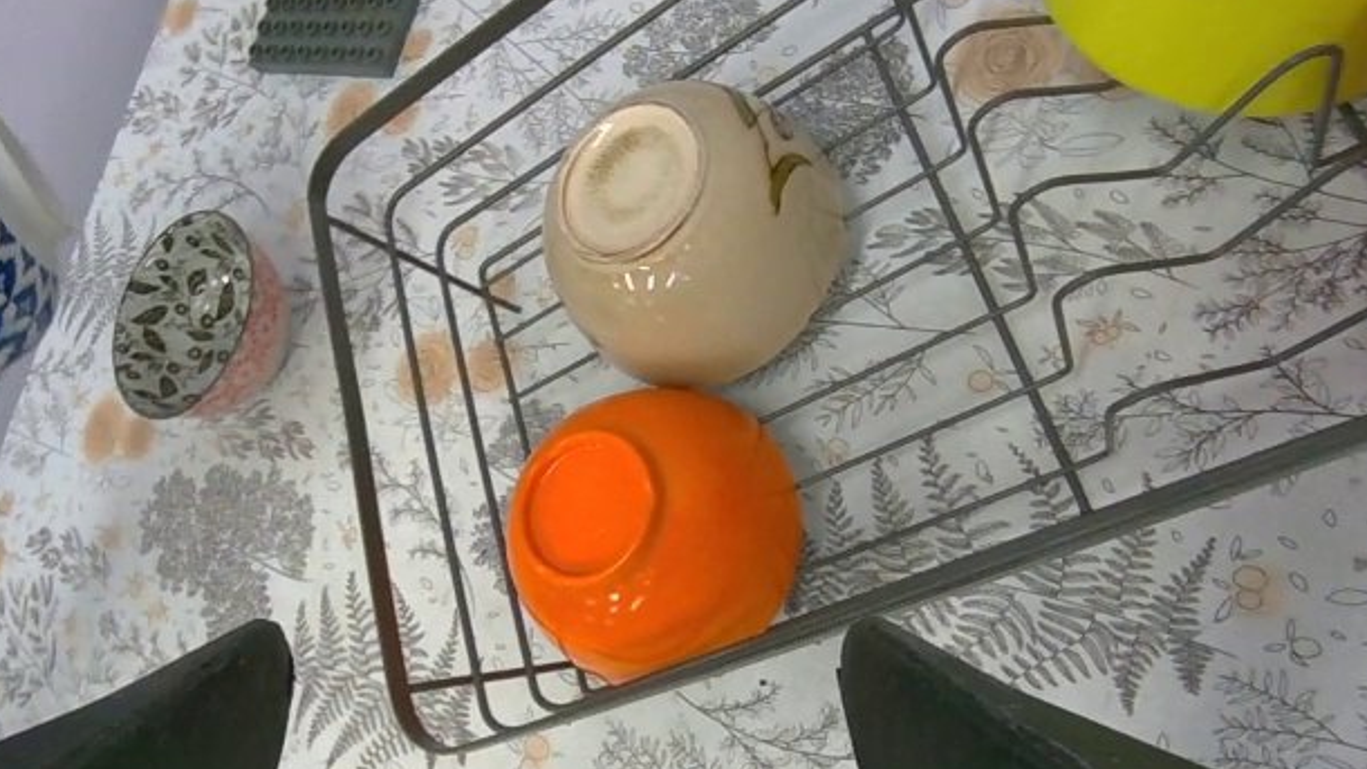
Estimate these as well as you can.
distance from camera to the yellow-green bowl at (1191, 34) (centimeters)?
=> ~25.1cm
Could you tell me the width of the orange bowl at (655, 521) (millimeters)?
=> ~105mm
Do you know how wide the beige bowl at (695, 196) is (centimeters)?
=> ~10.6cm
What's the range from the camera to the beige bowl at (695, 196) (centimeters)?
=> ~32.3cm
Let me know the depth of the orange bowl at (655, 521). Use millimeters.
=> ~321mm
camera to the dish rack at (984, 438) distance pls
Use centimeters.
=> ~34.5cm
